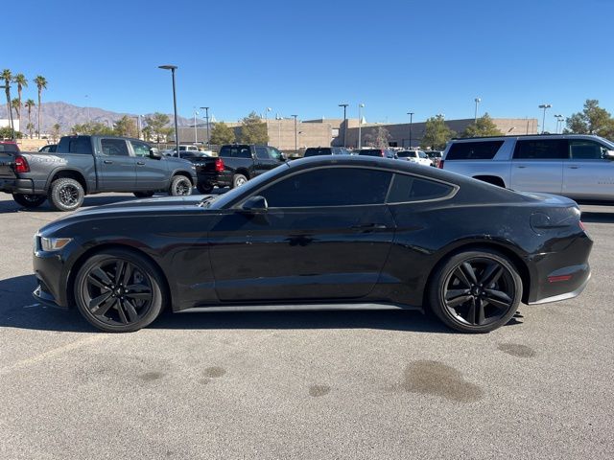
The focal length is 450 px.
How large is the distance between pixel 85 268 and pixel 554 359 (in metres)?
3.82

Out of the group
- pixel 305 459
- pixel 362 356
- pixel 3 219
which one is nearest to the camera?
pixel 305 459

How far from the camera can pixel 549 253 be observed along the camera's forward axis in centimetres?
387

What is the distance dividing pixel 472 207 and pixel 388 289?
1.01 metres

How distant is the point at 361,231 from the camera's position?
12.5ft

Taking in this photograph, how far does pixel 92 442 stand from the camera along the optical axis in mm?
2496

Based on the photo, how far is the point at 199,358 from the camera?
346cm

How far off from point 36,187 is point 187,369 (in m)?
9.46

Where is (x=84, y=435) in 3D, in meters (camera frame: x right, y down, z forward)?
(-1.25, 1.16, 2.55)

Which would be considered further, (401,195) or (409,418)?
(401,195)

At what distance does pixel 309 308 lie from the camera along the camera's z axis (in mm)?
3812

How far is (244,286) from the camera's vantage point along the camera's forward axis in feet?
12.5

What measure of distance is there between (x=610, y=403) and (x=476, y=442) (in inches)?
40.5

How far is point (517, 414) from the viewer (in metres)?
2.75

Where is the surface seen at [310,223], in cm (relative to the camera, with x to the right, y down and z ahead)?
(3, -5, 379)

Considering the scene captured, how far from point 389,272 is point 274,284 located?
97cm

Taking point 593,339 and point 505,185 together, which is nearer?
point 593,339

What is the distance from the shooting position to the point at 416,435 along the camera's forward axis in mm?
2553

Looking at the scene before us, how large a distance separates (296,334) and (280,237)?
2.83 ft

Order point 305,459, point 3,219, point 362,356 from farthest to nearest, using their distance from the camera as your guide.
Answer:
point 3,219
point 362,356
point 305,459

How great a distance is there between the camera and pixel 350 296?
387 cm

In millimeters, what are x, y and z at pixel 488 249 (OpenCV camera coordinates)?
(1551, 168, 3861)
